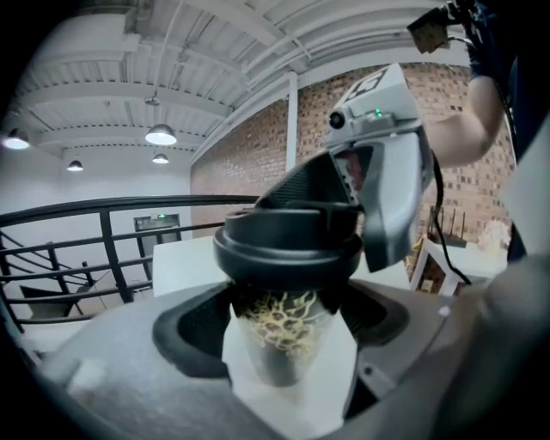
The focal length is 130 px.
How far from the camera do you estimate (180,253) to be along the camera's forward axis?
40.7 centimetres

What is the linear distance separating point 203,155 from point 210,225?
352.5cm

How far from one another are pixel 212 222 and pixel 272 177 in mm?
2201

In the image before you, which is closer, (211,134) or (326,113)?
(326,113)

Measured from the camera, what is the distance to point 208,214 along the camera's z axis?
10.474 ft

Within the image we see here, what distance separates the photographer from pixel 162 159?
2.780 meters

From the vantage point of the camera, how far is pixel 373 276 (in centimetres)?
28.2

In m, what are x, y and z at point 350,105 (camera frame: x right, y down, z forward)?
(0.070, -0.110, 0.093)

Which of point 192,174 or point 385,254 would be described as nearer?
point 385,254

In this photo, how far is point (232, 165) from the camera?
7.253ft

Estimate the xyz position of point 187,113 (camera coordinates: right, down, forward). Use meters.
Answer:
(-2.044, -2.345, 2.085)

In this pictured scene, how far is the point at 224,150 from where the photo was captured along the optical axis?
240.3cm

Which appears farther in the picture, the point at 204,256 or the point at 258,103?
the point at 258,103

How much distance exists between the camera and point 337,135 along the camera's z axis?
0.112m

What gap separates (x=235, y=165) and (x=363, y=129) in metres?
2.365

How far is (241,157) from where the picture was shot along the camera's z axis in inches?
78.74

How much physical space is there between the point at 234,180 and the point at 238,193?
0.293 metres
